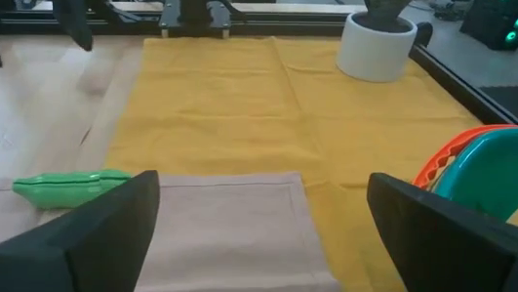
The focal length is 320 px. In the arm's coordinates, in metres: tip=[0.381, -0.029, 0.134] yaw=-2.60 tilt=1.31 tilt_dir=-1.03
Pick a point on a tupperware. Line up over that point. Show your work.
Tupperware: at (490, 177)
Going straight down, the gripper lands: below the picture
Offset right in the picture ≈ 0.185 m
Offset up in the picture ≈ 0.099 m
Picture right, in the arm's axes = (cos(yaw), sin(yaw)) = (cos(-2.60), sin(-2.60)) = (-0.857, -0.516)
Picture up, in the arm's axes = (-sin(yaw), cos(yaw)) = (0.516, -0.857)
Move = offset right × picture right + offset up × picture up = 0.185 × (-0.857, -0.516) + 0.099 × (0.516, -0.857) = (-0.107, -0.180) m
New position = tip + move = (0.381, -0.029) + (-0.107, -0.180) = (0.274, -0.209) m
Length of the move = √((-0.107)² + (-0.180)²) = 0.209 m
Lined up already (within 0.02 m)? 0.209 ≥ 0.02, so no
